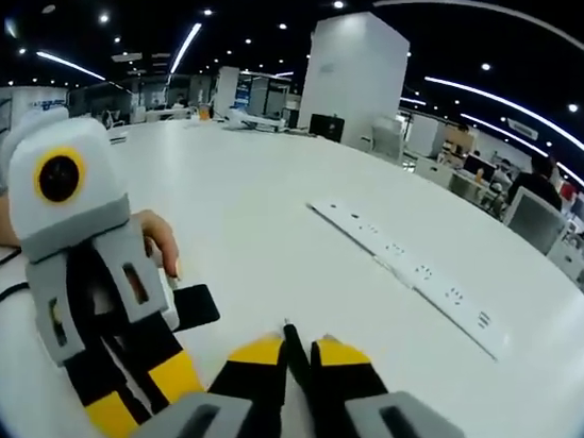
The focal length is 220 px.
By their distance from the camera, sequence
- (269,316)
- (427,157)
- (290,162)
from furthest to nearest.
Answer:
(427,157) → (290,162) → (269,316)

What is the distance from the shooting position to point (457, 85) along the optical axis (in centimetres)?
293.5

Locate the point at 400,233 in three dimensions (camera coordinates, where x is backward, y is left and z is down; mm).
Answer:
(-268, -141, 17)

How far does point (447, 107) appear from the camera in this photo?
13.330 ft

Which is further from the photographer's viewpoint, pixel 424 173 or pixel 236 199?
pixel 424 173

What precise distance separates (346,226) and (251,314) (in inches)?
6.24

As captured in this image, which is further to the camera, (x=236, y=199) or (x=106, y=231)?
(x=236, y=199)

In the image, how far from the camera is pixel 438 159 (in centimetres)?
173.5

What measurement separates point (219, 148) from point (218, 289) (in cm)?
48.9

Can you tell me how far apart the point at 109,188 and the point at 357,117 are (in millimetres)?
2832

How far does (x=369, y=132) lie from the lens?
2.646 m

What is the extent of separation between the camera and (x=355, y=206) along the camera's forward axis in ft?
1.057

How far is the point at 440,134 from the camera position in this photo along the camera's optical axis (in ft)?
5.661

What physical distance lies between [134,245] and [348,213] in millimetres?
249

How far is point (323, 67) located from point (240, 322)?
3.267 metres

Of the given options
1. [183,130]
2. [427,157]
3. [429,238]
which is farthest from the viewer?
[427,157]

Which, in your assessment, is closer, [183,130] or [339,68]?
[183,130]

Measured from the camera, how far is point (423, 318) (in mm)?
145

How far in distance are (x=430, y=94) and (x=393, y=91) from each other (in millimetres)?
2724

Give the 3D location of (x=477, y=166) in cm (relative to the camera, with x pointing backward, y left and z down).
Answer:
(-155.1, -174.5, -53.2)

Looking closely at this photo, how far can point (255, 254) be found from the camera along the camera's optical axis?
0.191 m

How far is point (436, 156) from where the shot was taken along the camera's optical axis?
182.9 cm

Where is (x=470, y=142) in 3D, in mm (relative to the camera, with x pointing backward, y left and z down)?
(-1905, -2082, -934)
